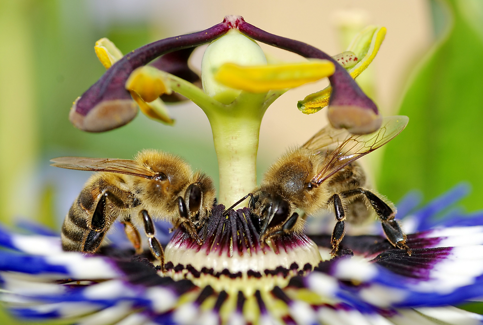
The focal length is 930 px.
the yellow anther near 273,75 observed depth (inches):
2.7
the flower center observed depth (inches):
3.1
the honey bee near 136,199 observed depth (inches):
3.3
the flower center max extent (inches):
0.5
